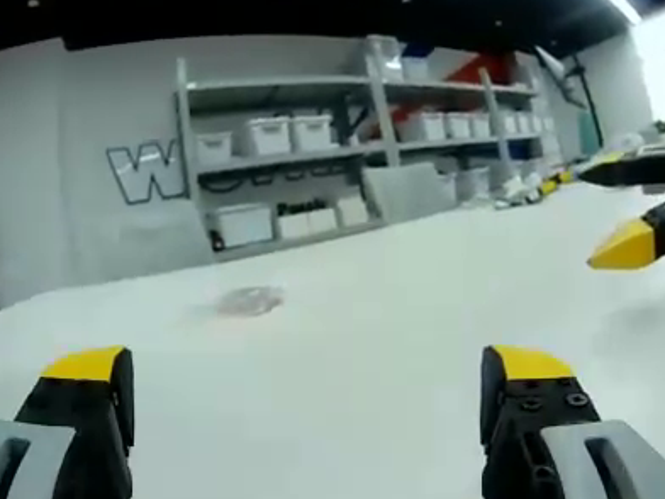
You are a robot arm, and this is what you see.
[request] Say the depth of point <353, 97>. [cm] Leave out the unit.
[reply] 309.1
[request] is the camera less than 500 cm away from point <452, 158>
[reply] Yes.
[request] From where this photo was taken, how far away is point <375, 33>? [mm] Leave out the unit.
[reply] 3458
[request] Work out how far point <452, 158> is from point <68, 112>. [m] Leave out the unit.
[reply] 3.852
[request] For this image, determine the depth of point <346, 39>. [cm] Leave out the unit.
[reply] 350.1
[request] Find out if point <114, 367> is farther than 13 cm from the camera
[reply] No.
